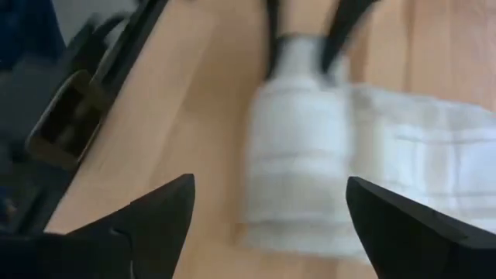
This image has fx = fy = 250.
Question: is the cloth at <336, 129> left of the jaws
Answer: No

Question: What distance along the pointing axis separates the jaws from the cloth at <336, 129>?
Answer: Approx. 7.0 centimetres.

